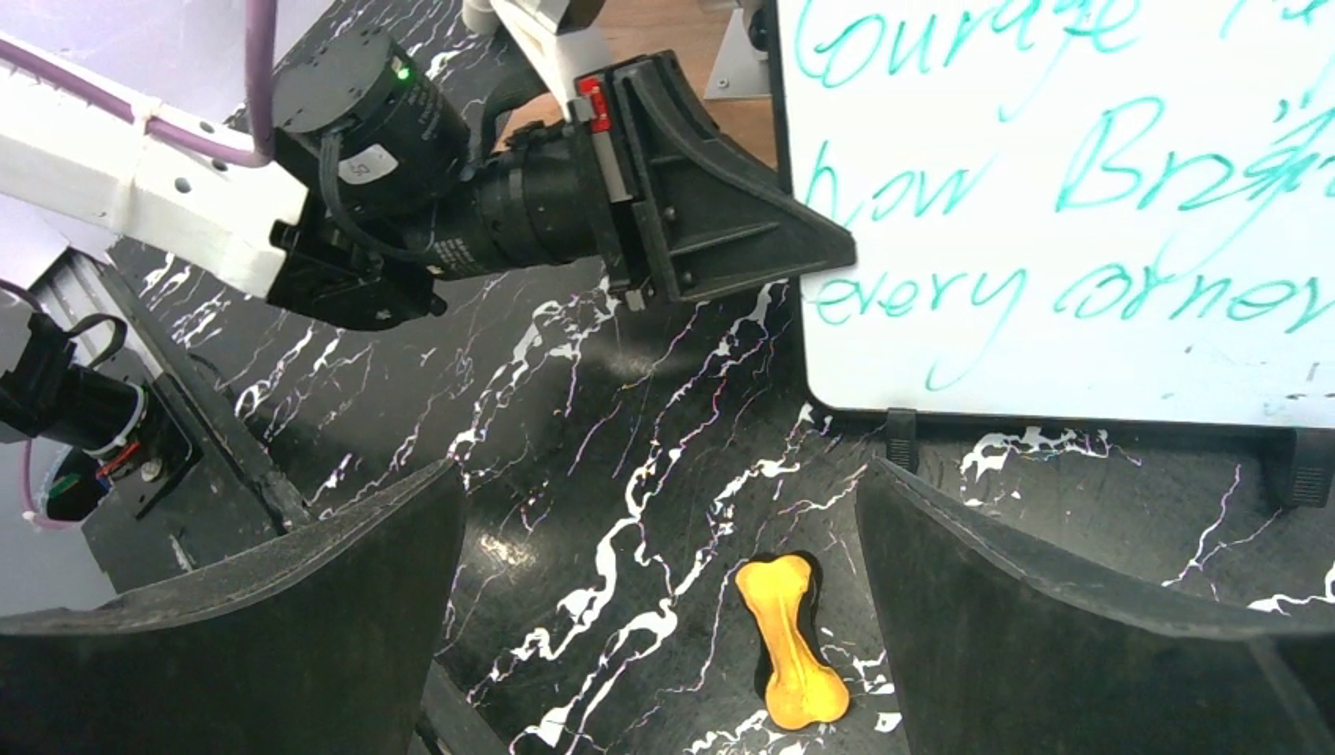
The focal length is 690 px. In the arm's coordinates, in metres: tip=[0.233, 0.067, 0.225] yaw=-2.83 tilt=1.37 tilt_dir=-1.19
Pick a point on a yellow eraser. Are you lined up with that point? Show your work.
Yellow eraser: at (803, 691)
Going straight down, the gripper lands at: (795, 608)
Gap right in the image ~ 0.000 m
Gap up in the image ~ -0.035 m
Image right, in the arm's axes = (cos(yaw), sin(yaw)) = (cos(-2.83), sin(-2.83)) = (-0.952, -0.307)
Image up, in the arm's axes = (-sin(yaw), cos(yaw)) = (0.307, -0.952)
Move = gap right * image right + gap up * image up = 0.000 * (-0.952, -0.307) + (-0.035) * (0.307, -0.952) = (-0.011, 0.033) m
New position = tip + move = (0.233, 0.067) + (-0.011, 0.033) = (0.222, 0.100) m
Distance to move = sqrt((-0.011)**2 + 0.033**2) = 0.035 m
Lined up (within 0.02 m)? 0.035 >= 0.02, so no
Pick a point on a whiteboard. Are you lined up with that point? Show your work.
Whiteboard: at (1063, 153)
Going straight down, the gripper lands at: (795, 608)
Gap right in the image ~ 0.132 m
Gap up in the image ~ 0.137 m
Image right, in the arm's axes = (cos(yaw), sin(yaw)) = (cos(-2.83), sin(-2.83)) = (-0.952, -0.307)
Image up, in the arm's axes = (-sin(yaw), cos(yaw)) = (0.307, -0.952)
Move = gap right * image right + gap up * image up = 0.132 * (-0.952, -0.307) + 0.137 * (0.307, -0.952) = (-0.084, -0.171) m
New position = tip + move = (0.233, 0.067) + (-0.084, -0.171) = (0.149, -0.104) m
Distance to move = sqrt((-0.084)**2 + (-0.171)**2) = 0.191 m
Lined up (within 0.02 m)? 0.191 >= 0.02, so no
